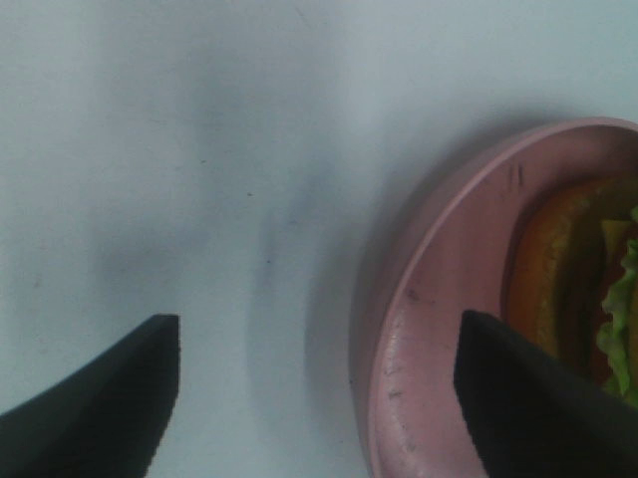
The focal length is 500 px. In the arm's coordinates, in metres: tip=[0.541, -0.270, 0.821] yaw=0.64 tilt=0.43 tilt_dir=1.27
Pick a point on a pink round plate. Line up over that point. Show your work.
Pink round plate: at (446, 266)
Going straight down, the gripper lands at: (260, 292)
Error right in the picture ≈ 0.071 m
Error up in the picture ≈ 0.005 m
Picture right, in the arm's axes = (cos(yaw), sin(yaw)) = (cos(0.64), sin(0.64)) = (0.802, 0.597)
Picture up, in the arm's axes = (-sin(yaw), cos(yaw)) = (-0.597, 0.802)
Move = error right × picture right + error up × picture up = 0.071 × (0.802, 0.597) + 0.005 × (-0.597, 0.802) = (0.054, 0.046) m
Target = tip + move = (0.541, -0.270) + (0.054, 0.046) = (0.595, -0.224) m
Length of the move = √(0.054² + 0.046²) = 0.071 m
Lined up already (within 0.02 m)? 0.071 ≥ 0.02, so no
